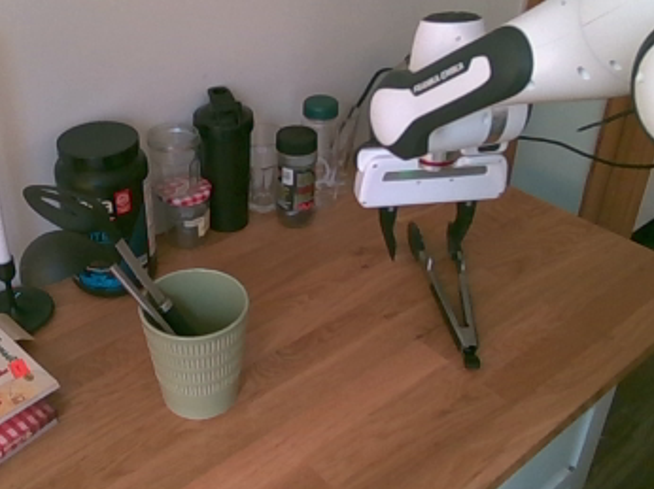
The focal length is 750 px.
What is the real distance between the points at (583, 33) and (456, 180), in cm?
40.7
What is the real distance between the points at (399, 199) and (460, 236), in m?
0.118
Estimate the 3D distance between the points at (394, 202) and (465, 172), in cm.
10.0
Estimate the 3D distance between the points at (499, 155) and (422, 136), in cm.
22.8
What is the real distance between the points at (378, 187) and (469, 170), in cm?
12.0
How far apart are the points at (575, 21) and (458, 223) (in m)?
0.467
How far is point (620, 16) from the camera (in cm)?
54.2
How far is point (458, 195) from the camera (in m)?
0.991
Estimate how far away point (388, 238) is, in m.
1.028
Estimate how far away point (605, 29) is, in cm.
55.8
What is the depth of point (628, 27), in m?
0.540
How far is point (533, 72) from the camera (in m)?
0.630
